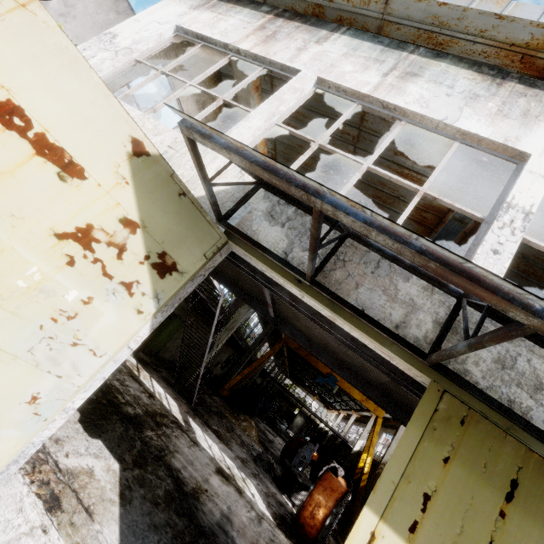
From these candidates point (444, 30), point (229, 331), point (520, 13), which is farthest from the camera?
point (229, 331)

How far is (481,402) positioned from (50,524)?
16.5 feet

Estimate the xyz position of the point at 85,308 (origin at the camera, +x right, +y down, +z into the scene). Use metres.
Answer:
(-1.89, 0.37, 2.76)

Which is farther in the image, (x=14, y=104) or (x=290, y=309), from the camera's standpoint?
(x=290, y=309)

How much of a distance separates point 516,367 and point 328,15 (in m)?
7.60

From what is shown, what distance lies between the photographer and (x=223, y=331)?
51.4ft

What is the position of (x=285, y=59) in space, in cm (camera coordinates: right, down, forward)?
(27, -428, 548)

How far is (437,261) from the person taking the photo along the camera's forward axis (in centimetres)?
164

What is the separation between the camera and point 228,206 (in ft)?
12.7

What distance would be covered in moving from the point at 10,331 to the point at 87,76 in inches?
94.0

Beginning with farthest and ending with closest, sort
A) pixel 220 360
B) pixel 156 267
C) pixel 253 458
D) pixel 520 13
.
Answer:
1. pixel 220 360
2. pixel 253 458
3. pixel 520 13
4. pixel 156 267

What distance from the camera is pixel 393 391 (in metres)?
4.29

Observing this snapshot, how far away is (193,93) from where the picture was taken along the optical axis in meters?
8.96

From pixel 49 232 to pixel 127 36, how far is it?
21.6 feet

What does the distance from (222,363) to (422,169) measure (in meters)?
25.7

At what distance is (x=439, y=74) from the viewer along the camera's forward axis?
493 centimetres

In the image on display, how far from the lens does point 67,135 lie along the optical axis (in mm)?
2432

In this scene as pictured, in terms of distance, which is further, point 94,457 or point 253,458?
point 253,458

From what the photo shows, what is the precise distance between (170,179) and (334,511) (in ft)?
33.0

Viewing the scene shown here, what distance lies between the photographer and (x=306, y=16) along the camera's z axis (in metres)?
6.24

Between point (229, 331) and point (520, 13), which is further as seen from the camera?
point (229, 331)

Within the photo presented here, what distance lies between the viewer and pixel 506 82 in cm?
470

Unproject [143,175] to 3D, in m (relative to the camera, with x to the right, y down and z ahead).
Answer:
(-1.35, -1.01, 2.85)
